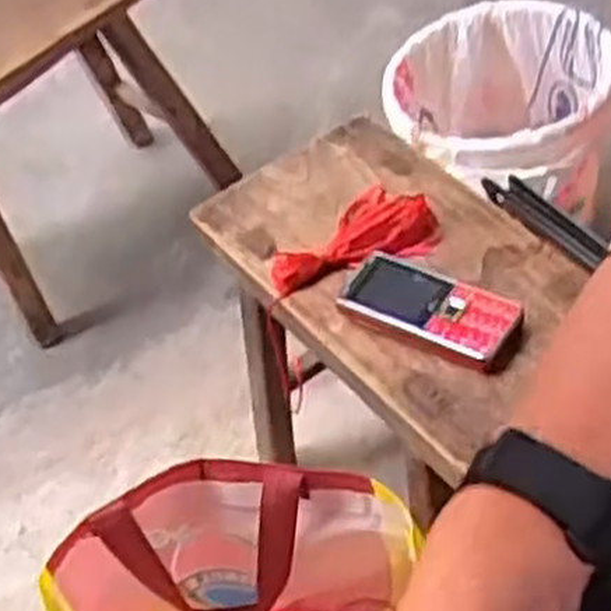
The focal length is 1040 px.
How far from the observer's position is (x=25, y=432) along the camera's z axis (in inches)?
45.22

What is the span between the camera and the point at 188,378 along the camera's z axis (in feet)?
3.71

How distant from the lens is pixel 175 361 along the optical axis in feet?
3.79

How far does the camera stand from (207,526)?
2.406 feet

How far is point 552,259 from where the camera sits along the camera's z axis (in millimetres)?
730

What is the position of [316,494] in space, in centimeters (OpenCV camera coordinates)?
(0.8, 12.8, 70.1)

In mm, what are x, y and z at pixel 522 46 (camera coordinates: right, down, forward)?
(214, -252, 1043)

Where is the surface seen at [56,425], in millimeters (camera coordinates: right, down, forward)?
(-262, 130, 1140)

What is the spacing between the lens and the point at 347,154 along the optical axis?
846 mm

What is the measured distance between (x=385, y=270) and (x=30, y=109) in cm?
83.7

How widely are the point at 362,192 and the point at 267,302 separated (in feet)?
0.38

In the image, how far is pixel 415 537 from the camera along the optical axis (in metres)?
0.65

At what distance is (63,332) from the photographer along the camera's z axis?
120.3 cm

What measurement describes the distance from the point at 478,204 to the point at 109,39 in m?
0.56

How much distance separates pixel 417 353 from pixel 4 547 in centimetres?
55.1

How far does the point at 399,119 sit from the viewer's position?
1.02m

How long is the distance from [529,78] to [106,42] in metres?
0.45

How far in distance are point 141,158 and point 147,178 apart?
25mm
